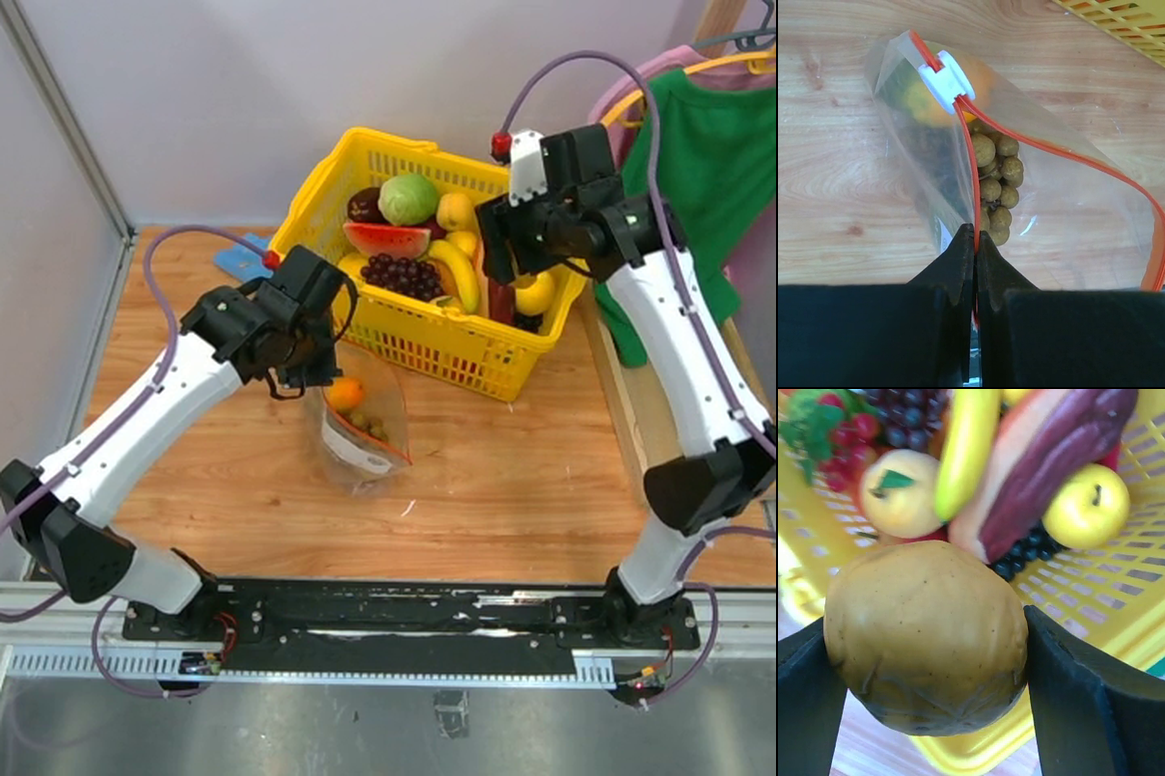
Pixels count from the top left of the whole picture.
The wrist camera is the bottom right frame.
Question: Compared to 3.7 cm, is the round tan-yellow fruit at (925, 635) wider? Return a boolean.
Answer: true

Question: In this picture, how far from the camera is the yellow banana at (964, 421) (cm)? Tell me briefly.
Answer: Roughly 28.4 cm from the viewpoint.

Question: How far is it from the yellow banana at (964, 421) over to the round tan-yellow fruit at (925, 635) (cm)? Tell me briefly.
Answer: Around 22.5 cm, point to point.

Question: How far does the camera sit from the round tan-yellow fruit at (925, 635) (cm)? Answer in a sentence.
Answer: I'd say 9.9 cm.

